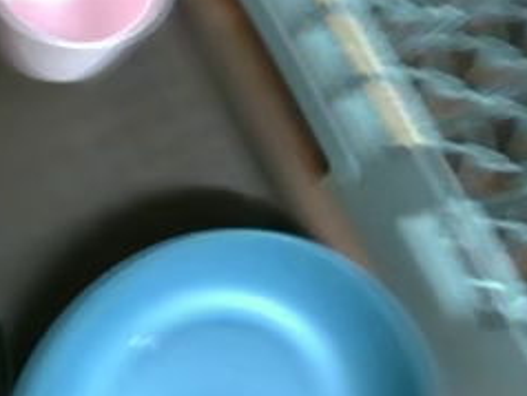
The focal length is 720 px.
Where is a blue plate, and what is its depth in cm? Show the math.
Location: (235, 328)
Edges: (32, 360), (430, 360)
Size in the image = 430 - 32 = 398 px
Actual size ≈ 18.8 cm
Depth = focal length · actual size / size in the image = 720 · 18.8 / 398 = 34.0 cm
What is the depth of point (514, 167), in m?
0.460
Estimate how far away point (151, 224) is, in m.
0.373
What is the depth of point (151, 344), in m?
0.352
